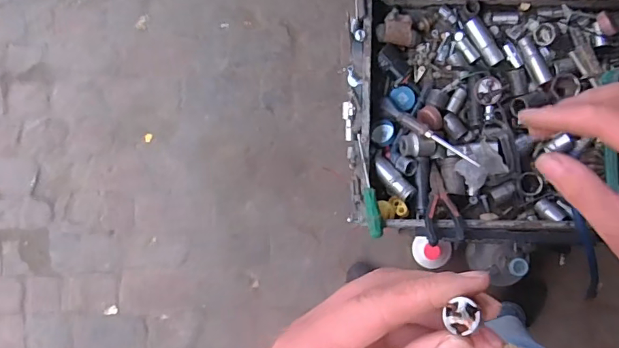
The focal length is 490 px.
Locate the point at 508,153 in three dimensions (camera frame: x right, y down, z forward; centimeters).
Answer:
(28.6, -3.0, 66.8)

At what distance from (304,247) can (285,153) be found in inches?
10.83

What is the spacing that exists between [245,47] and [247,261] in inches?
25.08

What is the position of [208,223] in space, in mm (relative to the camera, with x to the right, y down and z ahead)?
(-285, 147, 1493)

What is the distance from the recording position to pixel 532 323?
1.278 m

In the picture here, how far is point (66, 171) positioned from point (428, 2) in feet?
4.239

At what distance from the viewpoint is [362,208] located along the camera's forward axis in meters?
0.678

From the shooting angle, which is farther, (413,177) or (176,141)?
(176,141)

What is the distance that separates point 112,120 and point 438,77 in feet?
3.815

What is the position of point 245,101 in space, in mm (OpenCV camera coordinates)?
(-176, -207, 1483)

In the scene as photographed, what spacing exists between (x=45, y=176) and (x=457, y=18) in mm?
1362

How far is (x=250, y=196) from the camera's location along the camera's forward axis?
4.829ft

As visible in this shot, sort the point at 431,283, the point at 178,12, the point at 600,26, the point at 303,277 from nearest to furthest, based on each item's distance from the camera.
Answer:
1. the point at 431,283
2. the point at 600,26
3. the point at 303,277
4. the point at 178,12

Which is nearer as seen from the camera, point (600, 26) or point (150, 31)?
point (600, 26)

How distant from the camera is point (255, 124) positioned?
1.469 m

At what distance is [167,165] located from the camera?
5.050 feet

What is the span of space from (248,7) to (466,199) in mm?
1051

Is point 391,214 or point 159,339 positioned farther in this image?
point 159,339

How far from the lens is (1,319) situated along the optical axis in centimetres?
159.9

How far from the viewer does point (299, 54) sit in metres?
1.446

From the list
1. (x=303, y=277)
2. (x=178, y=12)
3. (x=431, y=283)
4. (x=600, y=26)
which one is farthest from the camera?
(x=178, y=12)

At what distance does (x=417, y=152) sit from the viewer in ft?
2.261

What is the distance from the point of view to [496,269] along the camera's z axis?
3.495 feet
